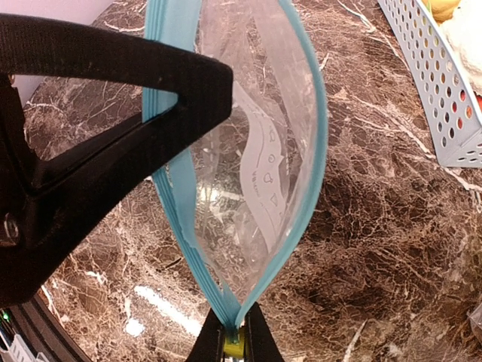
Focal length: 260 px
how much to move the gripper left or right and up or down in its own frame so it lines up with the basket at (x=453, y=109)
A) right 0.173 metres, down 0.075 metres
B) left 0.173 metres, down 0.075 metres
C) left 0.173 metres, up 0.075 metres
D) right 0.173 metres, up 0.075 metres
D

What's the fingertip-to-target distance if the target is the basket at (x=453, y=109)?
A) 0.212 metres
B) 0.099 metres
A

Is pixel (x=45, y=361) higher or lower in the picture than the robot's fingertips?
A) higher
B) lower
B

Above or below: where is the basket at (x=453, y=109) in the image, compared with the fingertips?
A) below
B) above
B

